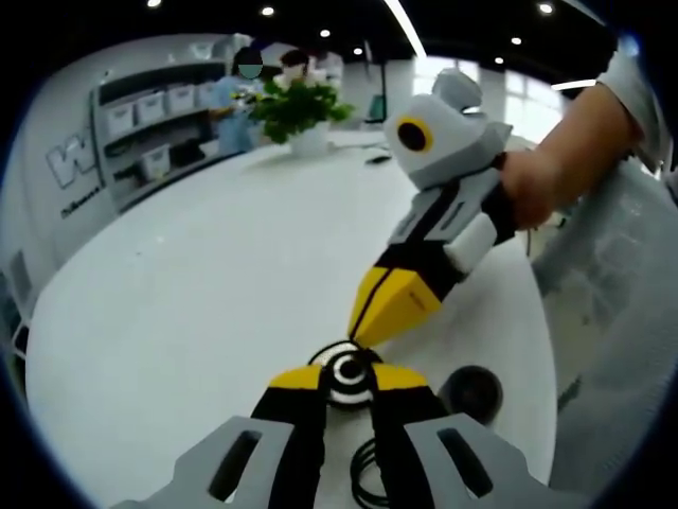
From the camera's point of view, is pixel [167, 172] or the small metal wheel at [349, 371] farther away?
pixel [167, 172]
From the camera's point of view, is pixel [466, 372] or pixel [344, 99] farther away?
pixel [344, 99]
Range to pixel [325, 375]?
4.2 inches
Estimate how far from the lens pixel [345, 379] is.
4.5 inches
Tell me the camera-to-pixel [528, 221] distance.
5.0 inches
